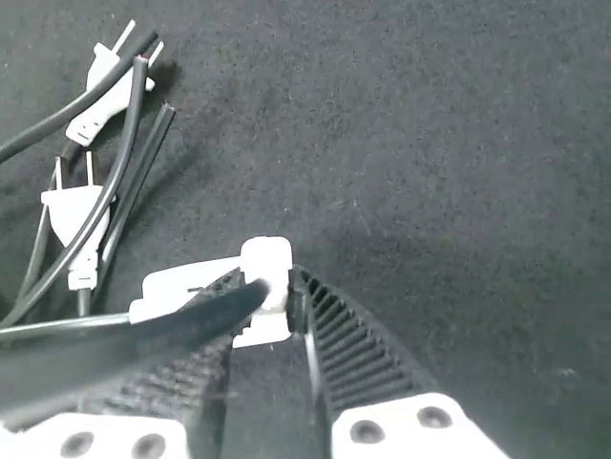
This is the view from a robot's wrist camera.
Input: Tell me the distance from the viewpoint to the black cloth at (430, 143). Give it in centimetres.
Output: About 16.7 cm.
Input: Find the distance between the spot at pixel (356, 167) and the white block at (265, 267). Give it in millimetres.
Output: About 64 mm.
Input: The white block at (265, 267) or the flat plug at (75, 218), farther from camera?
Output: The flat plug.
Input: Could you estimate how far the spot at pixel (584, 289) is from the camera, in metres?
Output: About 0.154 m.
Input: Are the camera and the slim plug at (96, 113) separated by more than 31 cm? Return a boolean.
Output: False
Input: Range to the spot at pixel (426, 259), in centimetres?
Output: About 15.9 cm.
